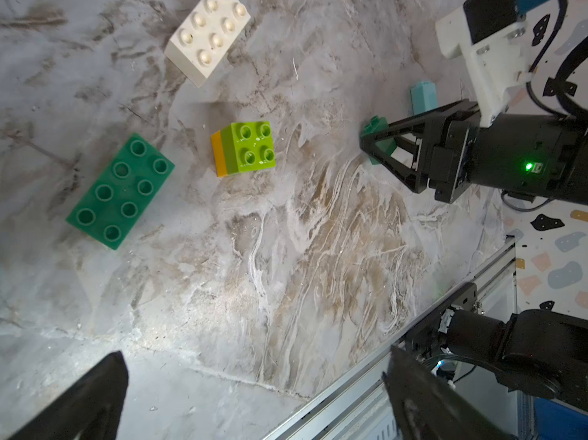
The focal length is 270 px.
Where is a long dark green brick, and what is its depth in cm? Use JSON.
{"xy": [119, 191], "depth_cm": 16.1}
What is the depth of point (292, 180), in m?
0.253
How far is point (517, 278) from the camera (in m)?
0.576
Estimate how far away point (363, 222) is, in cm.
30.8
